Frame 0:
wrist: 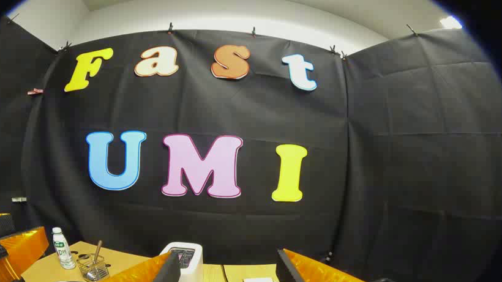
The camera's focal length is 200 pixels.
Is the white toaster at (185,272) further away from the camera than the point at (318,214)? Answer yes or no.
no

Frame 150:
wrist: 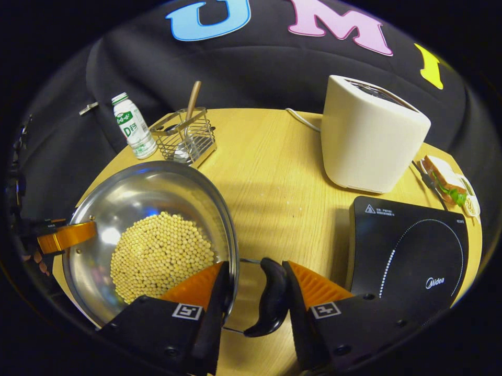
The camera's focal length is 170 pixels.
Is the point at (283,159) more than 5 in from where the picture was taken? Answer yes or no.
yes

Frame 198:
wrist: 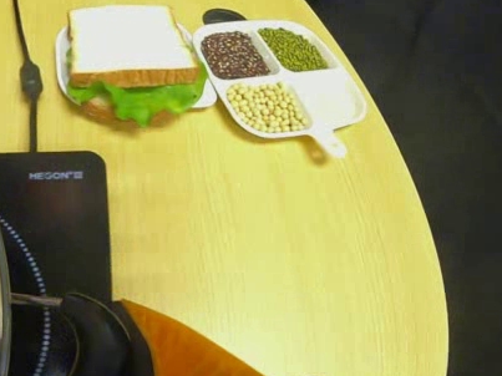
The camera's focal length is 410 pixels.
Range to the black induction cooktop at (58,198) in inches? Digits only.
8.7

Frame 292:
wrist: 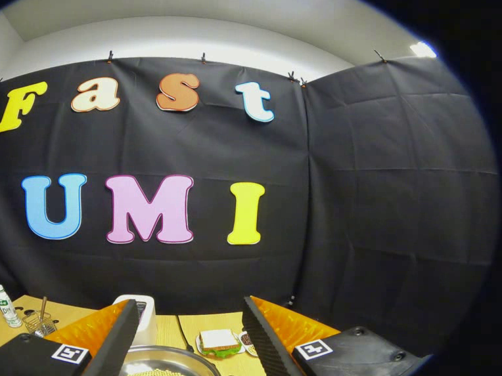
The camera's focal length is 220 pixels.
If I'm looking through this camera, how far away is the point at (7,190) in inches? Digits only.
18.4

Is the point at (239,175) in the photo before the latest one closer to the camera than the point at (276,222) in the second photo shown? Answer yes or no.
no

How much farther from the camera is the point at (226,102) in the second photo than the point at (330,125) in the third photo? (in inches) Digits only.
8.8

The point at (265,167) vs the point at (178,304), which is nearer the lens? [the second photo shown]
point at (178,304)

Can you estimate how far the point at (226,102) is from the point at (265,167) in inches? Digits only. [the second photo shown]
18.2

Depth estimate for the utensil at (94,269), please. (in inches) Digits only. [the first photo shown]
14.5

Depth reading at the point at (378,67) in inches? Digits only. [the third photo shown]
33.0

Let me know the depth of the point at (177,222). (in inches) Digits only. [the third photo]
11.4

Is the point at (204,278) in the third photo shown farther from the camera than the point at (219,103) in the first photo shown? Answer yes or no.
no

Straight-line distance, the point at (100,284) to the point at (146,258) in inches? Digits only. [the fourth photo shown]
10.8

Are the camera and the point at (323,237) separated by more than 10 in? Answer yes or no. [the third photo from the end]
no

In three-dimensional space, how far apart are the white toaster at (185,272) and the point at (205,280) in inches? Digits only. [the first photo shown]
9.4

